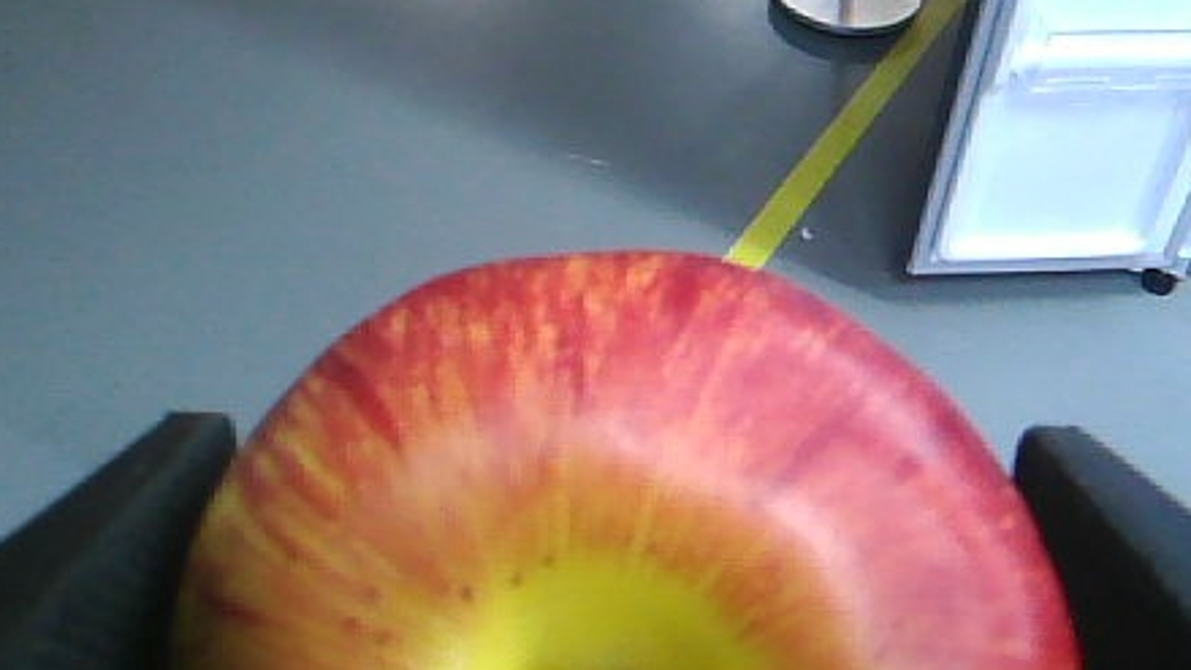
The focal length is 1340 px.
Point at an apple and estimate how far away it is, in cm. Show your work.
Location: (609, 570)
Edges: (188, 564), (1048, 564)
Size in the image = 1048 - 188 = 860 px
Actual size ≈ 6.3 cm
Distance from the camera = focal length × actual size / size in the image = 1340 × 6.3 / 860 = 9.8 cm
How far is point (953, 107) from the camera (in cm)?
161.7
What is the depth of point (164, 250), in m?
1.835
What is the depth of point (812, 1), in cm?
237.4
